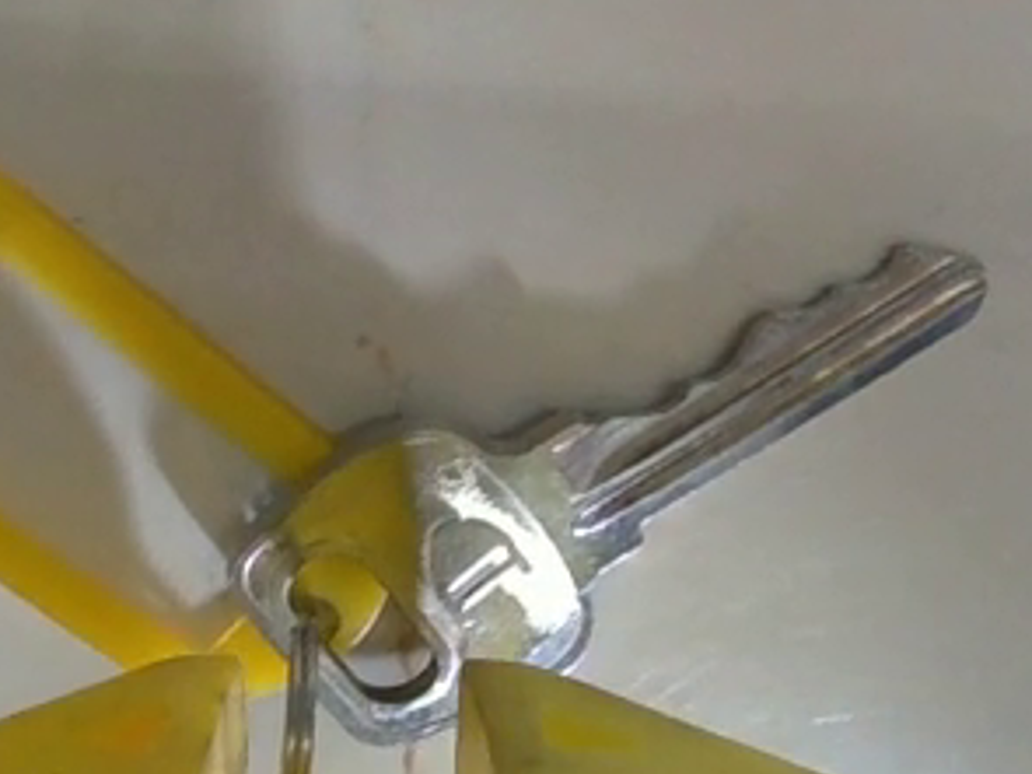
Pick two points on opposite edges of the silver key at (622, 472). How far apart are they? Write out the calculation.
Actual size ≈ 5.3 cm
Edge pixels: (277, 641), (985, 296)
Size in pixels = √((985 - 277)² + (641 - 296)²) = 788 px
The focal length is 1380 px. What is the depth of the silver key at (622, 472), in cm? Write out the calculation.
Distance = focal length × actual size / size in pixels = 1380 × 5.3 / 788 = 9.3 cm
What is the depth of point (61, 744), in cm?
7.7
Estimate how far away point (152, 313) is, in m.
0.088
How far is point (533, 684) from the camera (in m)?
0.085
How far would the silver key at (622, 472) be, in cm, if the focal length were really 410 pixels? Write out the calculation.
Distance = focal length × actual size / size in pixels = 410 × 5.3 / 788 = 2.8 cm
